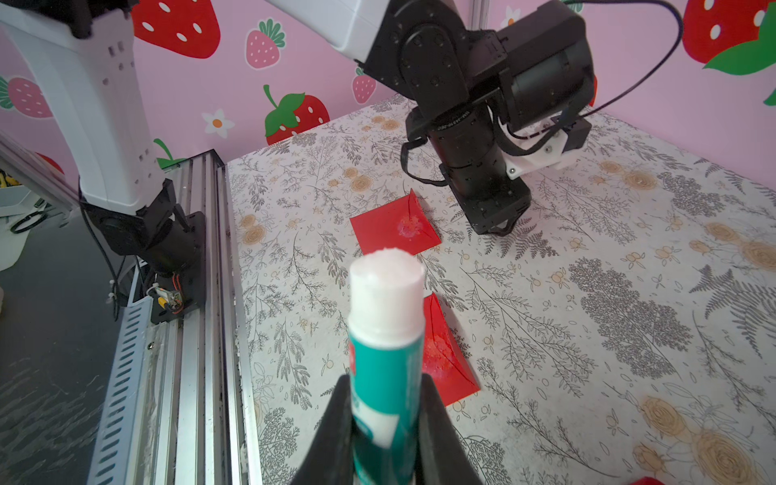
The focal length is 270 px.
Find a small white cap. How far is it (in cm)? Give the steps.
Position in the image: (386, 320)
Edge pixels: (351, 298), (422, 298)
Size in pixels = 422 - 351 = 71 px
Actual size ≈ 1.6 cm
Depth = focal length · actual size / size in pixels = 270 · 1.6 / 71 = 6.1 cm
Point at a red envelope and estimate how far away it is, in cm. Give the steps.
Position in the image: (394, 226)
Edge pixels: (360, 247), (425, 217)
Size in pixels = √((425 - 360)² + (247 - 217)²) = 72 px
Actual size ≈ 11.1 cm
Depth = focal length · actual size / size in pixels = 270 · 11.1 / 72 = 41.6 cm
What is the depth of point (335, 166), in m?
0.551
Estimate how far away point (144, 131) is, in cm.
30.4
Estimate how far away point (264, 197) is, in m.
0.525
